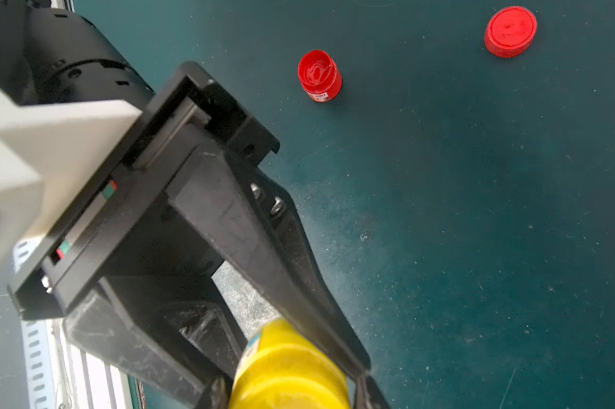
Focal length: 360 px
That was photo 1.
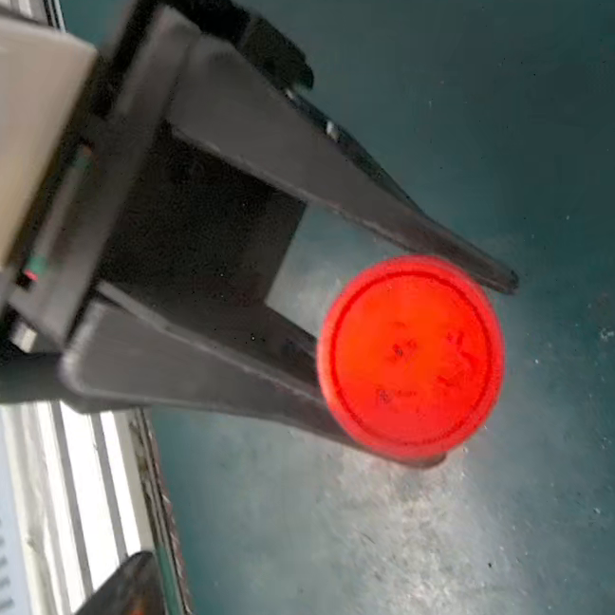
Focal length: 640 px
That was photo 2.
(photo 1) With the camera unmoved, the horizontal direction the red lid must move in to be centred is left.
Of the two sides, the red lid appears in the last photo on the right.
